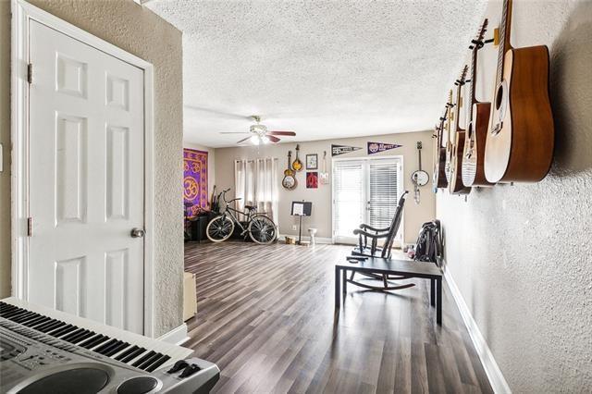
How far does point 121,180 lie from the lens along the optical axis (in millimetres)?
1718

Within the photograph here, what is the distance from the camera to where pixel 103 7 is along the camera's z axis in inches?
63.9

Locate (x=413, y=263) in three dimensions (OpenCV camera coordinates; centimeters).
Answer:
(120, 67, 287)

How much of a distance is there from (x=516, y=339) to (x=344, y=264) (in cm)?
162

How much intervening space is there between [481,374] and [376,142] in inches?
192

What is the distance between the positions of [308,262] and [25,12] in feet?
13.4

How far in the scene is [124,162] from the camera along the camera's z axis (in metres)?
1.73

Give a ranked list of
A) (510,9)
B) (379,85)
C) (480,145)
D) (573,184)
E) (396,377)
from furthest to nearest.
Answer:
(379,85) > (396,377) > (480,145) > (510,9) > (573,184)

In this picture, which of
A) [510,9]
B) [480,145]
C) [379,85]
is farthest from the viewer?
[379,85]

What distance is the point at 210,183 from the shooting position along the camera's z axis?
754cm

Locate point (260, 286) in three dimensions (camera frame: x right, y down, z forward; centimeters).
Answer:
(-42, 106, 334)

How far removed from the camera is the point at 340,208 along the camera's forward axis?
6.38m

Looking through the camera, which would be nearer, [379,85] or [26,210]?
[26,210]

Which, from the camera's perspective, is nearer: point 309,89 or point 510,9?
point 510,9

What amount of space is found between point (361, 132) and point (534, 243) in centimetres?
482

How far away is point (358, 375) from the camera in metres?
1.70

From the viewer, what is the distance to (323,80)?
312cm

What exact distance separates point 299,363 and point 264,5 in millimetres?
2384

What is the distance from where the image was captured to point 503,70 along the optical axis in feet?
3.59

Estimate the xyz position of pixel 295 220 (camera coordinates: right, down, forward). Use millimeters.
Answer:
(-11, 566, 6766)

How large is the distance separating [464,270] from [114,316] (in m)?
2.76

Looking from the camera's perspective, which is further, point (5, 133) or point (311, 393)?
point (311, 393)

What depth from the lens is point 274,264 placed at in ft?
14.6
